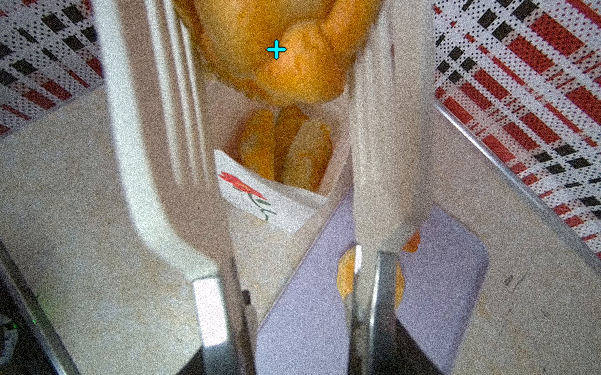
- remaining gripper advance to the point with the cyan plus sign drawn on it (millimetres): 19
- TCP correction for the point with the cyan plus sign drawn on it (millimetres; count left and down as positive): (+8, -93)
